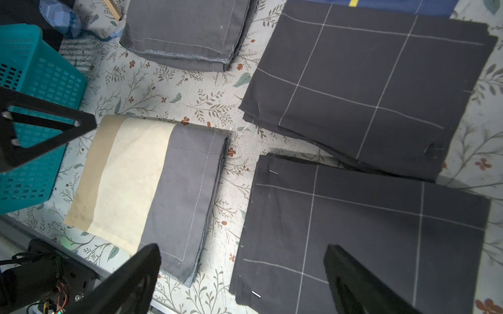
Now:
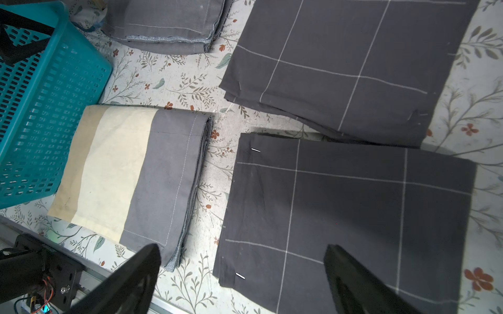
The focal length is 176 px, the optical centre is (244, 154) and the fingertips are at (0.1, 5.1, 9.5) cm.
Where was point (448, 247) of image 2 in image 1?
[461, 280]
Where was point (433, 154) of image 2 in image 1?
[449, 189]
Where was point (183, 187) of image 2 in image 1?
[201, 204]
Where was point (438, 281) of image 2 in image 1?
[451, 311]
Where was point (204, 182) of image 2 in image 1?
[220, 199]
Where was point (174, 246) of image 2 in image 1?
[191, 262]
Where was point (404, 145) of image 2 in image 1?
[420, 177]
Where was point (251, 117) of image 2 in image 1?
[268, 137]
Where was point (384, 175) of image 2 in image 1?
[401, 206]
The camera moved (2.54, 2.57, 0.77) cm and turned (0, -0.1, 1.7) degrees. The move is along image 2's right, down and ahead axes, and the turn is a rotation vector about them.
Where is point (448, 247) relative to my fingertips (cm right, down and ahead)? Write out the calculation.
In image 1: (461, 280)
Lens distortion: small, but non-square pixels can throw off triangulation
Depth ≈ 15.6 cm
Right of the camera ≈ 18.1 cm
Down from the camera ≈ 7.7 cm
From the fingertips = (right, down, depth) - fingertips = (18.1, 7.7, 15.6) - (0.1, 5.1, 9.5) = (18.0, 2.6, 6.1) cm
Would closing now pinch that exact spot? no
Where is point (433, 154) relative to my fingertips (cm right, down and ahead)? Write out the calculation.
In image 1: (449, 189)
Lens distortion: small, but non-square pixels can throw off triangulation
Depth ≈ 16.4 cm
Right of the camera = (x - centre x) · depth / focal length = (433 - 244) · 16.4 / 176 = 17.6 cm
Down from the camera = (y - centre y) · depth / focal length = (154 - 154) · 16.4 / 176 = 0.0 cm
From the fingertips = (right, down, depth) - fingertips = (17.6, 0.0, 16.4) - (0.1, 5.1, 9.5) = (17.5, -5.1, 6.9) cm
Would closing now pinch that exact spot? no
